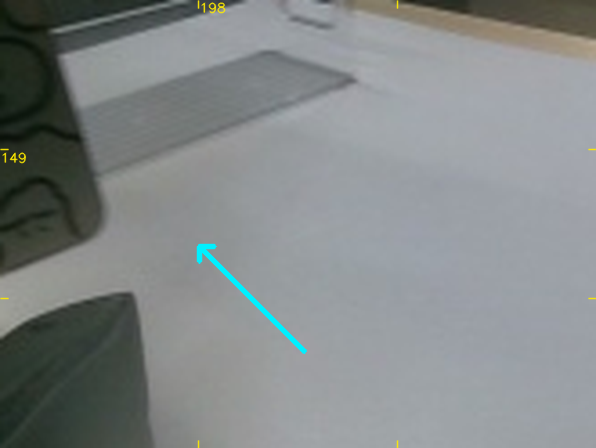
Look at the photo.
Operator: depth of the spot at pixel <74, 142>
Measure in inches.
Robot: 9.3 inches
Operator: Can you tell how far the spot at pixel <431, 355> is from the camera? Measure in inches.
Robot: 10.0 inches
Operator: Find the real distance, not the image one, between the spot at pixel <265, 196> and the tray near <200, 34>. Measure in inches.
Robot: 3.9 inches
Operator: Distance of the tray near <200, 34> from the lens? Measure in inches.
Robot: 16.4 inches
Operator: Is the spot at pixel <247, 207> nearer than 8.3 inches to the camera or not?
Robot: no
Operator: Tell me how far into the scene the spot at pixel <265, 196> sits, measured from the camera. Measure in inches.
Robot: 14.7 inches
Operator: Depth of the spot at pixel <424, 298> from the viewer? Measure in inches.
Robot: 11.2 inches
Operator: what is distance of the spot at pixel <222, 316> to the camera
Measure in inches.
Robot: 11.5 inches
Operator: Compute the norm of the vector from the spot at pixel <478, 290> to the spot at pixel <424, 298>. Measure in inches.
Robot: 0.8 inches
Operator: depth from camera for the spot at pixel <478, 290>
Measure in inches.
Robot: 11.1 inches
